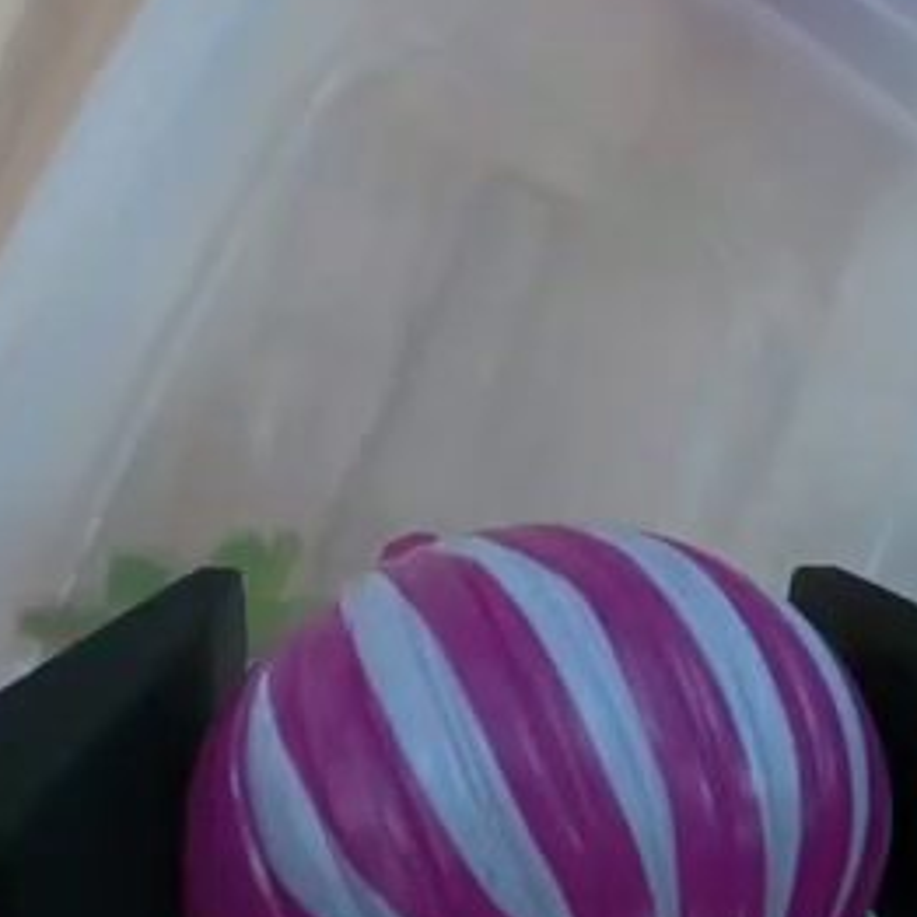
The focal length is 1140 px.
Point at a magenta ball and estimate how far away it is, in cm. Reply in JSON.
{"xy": [537, 845], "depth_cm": 6.8}
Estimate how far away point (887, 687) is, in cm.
8.8
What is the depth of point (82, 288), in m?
0.163
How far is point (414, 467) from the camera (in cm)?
17.6
